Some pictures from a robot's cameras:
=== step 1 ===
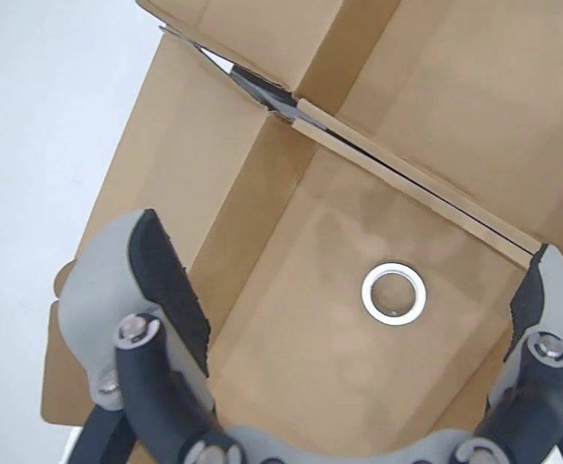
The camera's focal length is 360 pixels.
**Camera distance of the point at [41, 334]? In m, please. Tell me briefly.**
The point at [41, 334] sits 1.572 m from the camera.

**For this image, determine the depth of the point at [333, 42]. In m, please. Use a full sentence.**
The distance between the lens and the point at [333, 42] is 0.228 m.

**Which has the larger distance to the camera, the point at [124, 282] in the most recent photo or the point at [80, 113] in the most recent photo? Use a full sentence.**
From the camera's viewpoint, the farther of the point at [124, 282] in the most recent photo and the point at [80, 113] in the most recent photo is the point at [80, 113] in the most recent photo.

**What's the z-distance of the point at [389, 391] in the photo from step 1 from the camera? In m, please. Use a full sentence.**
The distance from the camera to the point at [389, 391] in the photo from step 1 is 0.291 m.

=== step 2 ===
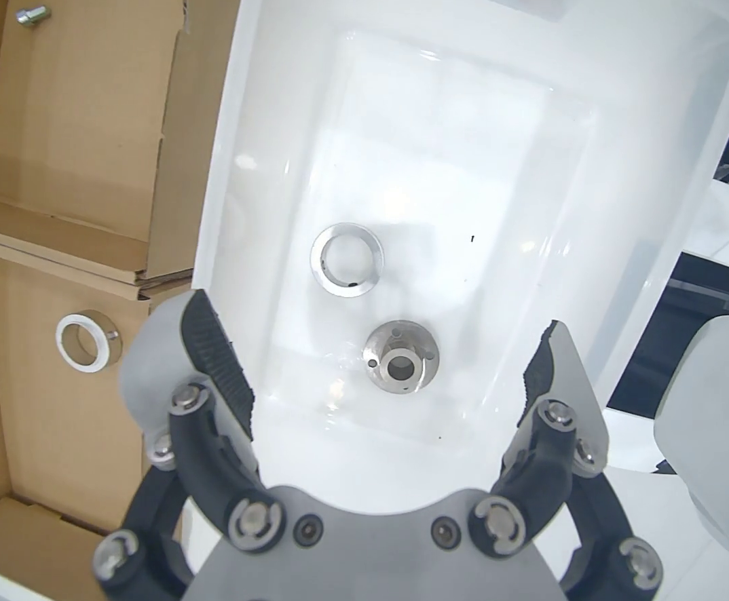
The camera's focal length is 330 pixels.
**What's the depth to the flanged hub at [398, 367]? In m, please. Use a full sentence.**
The distance between the camera and the flanged hub at [398, 367] comes out to 0.230 m.

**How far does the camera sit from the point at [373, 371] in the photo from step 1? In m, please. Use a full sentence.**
The camera sees the point at [373, 371] in the photo from step 1 at a depth of 0.295 m.

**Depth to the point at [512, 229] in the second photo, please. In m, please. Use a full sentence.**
Looking through the camera, the point at [512, 229] in the second photo is about 0.218 m away.

